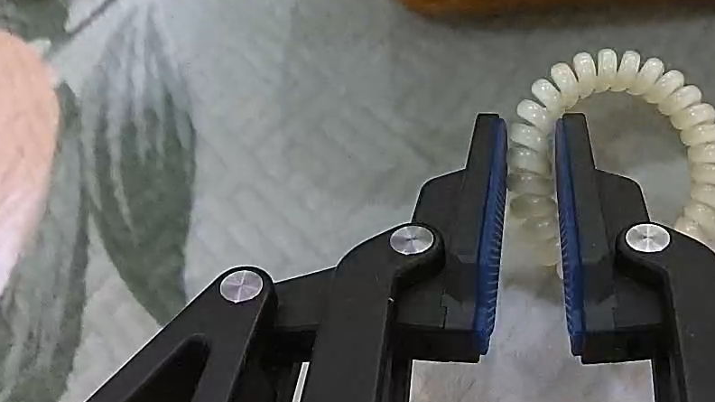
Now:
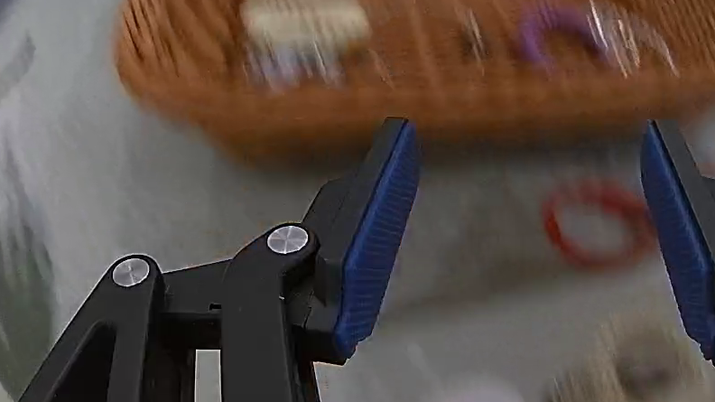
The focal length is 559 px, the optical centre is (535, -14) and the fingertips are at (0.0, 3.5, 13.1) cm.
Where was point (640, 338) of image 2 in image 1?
out of view
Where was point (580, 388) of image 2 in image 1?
out of view
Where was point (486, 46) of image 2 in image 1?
out of view
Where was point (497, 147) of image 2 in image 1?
out of view
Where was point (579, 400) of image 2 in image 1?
out of view
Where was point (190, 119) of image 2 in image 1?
out of view
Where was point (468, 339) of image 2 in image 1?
[687, 185]
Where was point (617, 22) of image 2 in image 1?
out of view
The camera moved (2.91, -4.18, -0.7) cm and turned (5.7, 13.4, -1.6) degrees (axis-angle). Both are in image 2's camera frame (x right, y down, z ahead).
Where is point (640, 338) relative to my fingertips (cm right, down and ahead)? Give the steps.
In image 1: out of view, so can't triangulate
Depth ≈ 16.4 cm
Right of the camera ≈ 3.7 cm
Down from the camera ≈ 12.2 cm
From the fingertips = (right, down, depth) - fingertips = (3.7, 12.2, 16.4) - (0.0, 3.5, 13.1) = (3.7, 8.7, 3.3) cm
Between the fingers? no
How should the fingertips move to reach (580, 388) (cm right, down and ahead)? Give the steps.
In image 1: out of view, so can't triangulate
Depth ≈ 14.0 cm
Right of the camera ≈ 1.4 cm
Down from the camera ≈ 12.5 cm
From the fingertips = (right, down, depth) - fingertips = (1.4, 12.5, 14.0) - (0.0, 3.5, 13.1) = (1.4, 9.0, 0.9) cm
Between the fingers? no
